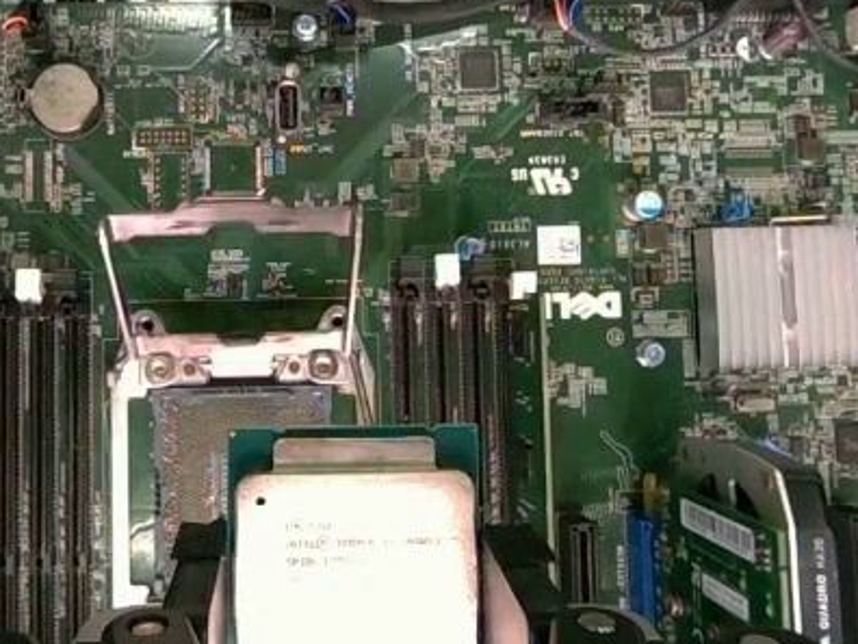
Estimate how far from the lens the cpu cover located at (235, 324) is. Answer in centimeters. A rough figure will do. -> ~25 centimeters
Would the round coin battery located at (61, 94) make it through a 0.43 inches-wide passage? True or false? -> false
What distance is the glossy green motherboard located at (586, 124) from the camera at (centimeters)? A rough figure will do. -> ~26 centimeters
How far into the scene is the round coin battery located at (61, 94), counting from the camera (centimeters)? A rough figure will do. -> ~25 centimeters
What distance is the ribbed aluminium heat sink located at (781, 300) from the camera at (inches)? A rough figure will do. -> ~10 inches
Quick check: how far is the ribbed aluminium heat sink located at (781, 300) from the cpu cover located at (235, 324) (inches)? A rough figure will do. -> ~6 inches
